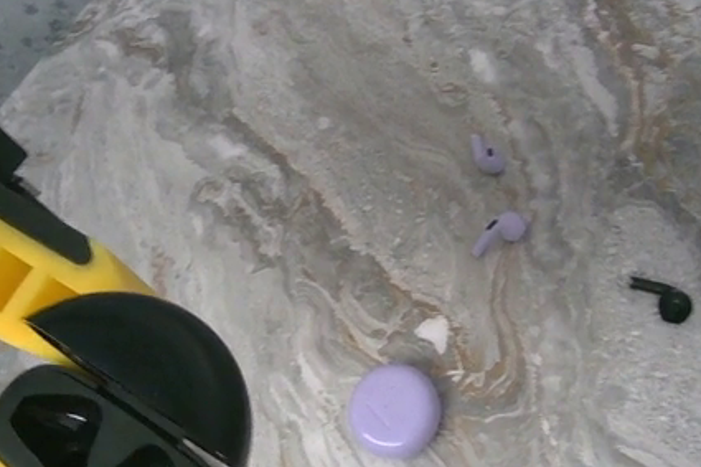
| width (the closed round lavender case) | 0.049 m |
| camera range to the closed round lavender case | 0.330 m |
